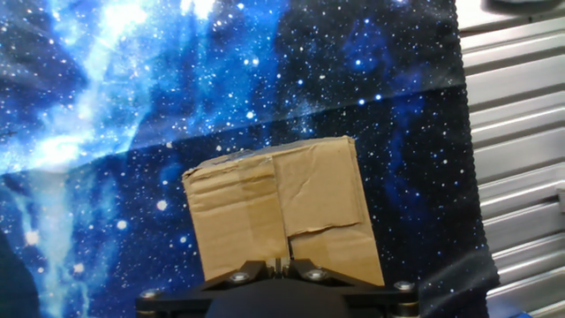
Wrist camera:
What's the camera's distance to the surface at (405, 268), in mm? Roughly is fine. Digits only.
418
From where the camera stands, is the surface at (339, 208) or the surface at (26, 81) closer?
surface at (339, 208)
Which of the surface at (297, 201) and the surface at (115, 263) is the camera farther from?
surface at (115, 263)
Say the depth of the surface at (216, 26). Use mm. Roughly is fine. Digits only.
374
